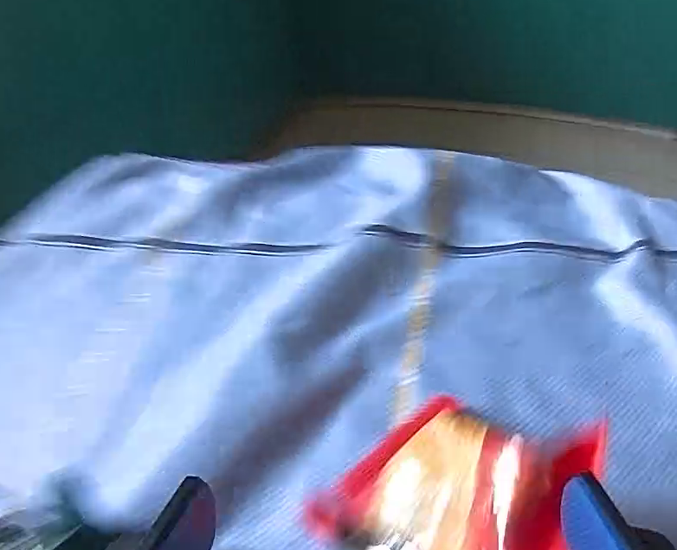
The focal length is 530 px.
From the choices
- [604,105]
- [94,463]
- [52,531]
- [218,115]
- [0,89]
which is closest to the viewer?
[52,531]

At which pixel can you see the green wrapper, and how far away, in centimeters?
[9, 543], 11.9 centimeters

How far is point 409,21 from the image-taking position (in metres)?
1.441

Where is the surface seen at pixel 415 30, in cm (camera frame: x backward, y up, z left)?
(-145.4, 73.0, -21.1)

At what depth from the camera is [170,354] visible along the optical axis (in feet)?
0.775

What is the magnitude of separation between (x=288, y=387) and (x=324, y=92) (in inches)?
63.31

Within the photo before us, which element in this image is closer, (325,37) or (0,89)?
(0,89)

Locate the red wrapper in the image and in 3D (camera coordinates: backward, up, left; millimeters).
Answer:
(461,533), at (-127, -68, -32)

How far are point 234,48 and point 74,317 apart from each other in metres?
1.173

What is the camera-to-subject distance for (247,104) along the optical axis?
4.516 feet

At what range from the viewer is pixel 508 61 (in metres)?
1.426

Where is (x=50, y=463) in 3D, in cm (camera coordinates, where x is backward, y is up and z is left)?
(-19.6, -7.6, 12.6)

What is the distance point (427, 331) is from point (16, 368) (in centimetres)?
21.2

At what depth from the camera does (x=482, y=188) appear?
0.290 meters

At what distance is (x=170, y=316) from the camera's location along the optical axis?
255 mm

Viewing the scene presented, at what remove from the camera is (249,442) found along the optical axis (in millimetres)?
188

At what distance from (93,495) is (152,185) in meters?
0.218

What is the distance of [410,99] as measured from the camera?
1.614 meters

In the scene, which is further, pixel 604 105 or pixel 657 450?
pixel 604 105
